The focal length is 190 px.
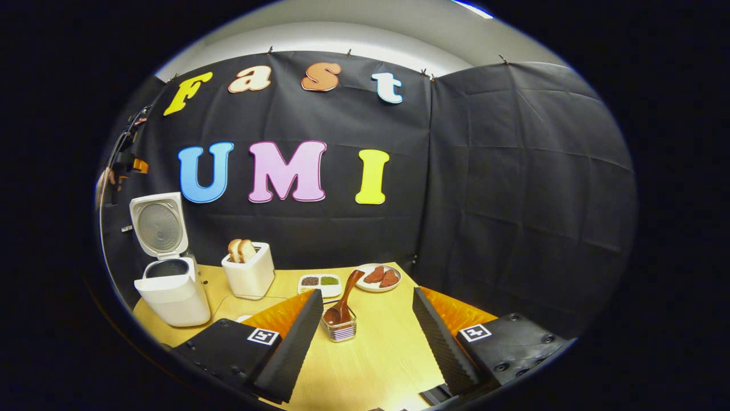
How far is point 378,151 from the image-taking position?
2.962ft

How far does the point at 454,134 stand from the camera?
876 millimetres

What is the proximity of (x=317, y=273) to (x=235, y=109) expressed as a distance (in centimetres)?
96.1

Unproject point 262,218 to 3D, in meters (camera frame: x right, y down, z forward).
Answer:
(-0.483, 0.046, 0.752)

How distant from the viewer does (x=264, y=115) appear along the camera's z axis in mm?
660

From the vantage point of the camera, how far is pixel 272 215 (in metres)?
0.770

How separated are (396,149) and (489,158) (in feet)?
1.634

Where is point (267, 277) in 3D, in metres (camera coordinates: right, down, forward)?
(-0.367, 0.286, 0.564)

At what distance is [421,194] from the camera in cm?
103.1

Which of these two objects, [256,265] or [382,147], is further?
[382,147]

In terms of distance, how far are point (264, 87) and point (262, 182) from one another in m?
0.576

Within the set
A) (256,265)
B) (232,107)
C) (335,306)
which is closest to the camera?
(335,306)

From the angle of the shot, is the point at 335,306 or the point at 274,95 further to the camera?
the point at 274,95

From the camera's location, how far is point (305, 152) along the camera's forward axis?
0.780 metres

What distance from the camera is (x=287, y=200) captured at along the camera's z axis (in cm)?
78.6

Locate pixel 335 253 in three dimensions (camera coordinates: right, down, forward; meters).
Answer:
(-0.155, 0.250, 0.898)

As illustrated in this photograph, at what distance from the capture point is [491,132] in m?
0.692

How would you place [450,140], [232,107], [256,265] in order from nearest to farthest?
[256,265] → [232,107] → [450,140]

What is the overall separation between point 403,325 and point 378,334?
83mm

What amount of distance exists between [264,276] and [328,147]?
69.0cm

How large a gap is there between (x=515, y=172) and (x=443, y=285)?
77.2 centimetres

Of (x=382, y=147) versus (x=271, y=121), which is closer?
(x=271, y=121)

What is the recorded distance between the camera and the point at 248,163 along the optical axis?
684 millimetres
